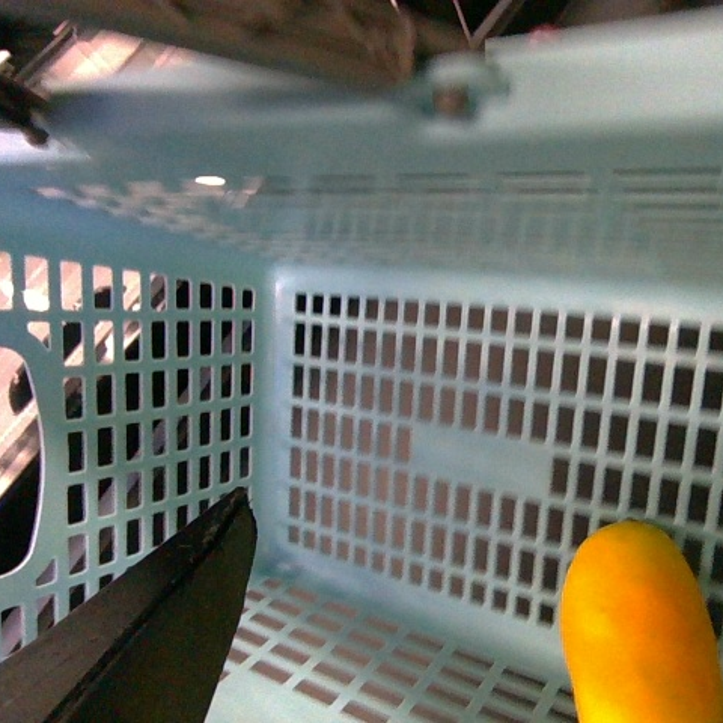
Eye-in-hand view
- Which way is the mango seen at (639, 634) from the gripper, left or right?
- Right.
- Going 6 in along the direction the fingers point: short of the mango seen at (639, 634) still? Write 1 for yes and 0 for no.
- 0
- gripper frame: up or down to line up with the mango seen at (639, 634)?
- Down.
